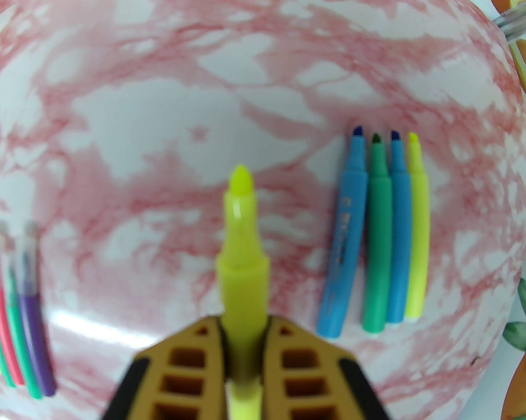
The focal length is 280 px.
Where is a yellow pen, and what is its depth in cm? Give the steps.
Location: (241, 261)
Edges: (220, 292), (268, 292)
Apparent size = 268 − 220 = 48 px
True size ≈ 1.3 cm
Depth = focal length × true size / apparent size = 280 × 1.3 / 48 = 7.6 cm
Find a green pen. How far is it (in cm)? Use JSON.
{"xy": [379, 190], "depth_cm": 13.5}
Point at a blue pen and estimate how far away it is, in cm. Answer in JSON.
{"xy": [346, 241], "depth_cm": 13.3}
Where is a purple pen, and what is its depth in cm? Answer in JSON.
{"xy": [26, 244], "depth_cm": 12.2}
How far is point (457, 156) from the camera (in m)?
0.16
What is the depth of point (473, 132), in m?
0.16
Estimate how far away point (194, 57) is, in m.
0.14
